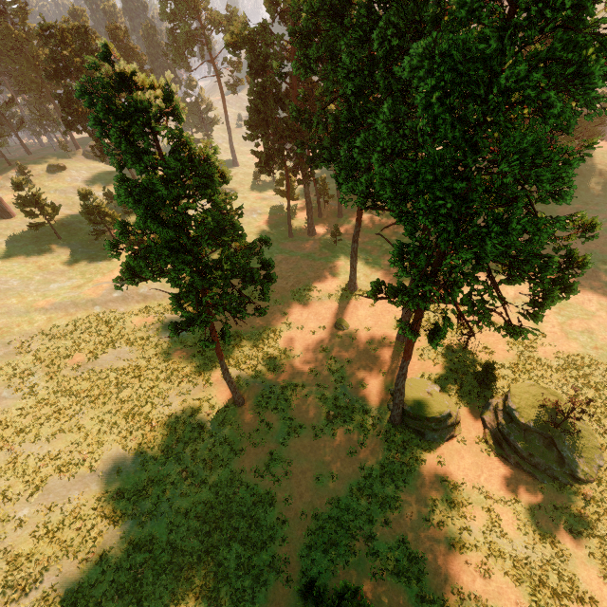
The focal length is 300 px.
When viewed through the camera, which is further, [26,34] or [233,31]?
[26,34]

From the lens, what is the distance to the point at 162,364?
97.1 feet

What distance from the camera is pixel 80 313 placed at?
3275cm

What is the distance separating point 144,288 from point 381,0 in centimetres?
3470

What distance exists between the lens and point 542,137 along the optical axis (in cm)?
1131

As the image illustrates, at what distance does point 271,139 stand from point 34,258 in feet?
112

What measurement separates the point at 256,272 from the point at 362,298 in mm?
22836

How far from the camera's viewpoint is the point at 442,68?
9609 millimetres

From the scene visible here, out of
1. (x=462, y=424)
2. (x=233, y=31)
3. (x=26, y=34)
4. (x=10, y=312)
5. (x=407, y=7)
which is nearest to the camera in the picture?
(x=407, y=7)

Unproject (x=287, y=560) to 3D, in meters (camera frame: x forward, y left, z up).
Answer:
(19.47, 1.00, -16.46)

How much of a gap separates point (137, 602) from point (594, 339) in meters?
42.8

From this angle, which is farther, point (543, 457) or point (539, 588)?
point (543, 457)

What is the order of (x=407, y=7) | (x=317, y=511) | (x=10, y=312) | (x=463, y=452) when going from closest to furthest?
(x=407, y=7) → (x=317, y=511) → (x=463, y=452) → (x=10, y=312)

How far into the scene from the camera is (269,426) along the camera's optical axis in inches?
1013

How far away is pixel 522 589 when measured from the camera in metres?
17.4

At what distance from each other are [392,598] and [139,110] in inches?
1081

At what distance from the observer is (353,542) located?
20.0 meters

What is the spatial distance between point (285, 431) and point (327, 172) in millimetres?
61435

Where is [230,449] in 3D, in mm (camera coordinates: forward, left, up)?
(24625, 5887, -11812)

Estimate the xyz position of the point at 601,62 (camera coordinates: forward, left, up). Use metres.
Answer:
(7.66, -7.53, 6.09)

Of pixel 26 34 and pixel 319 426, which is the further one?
pixel 26 34

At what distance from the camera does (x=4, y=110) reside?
194ft

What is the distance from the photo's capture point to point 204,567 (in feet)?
61.8
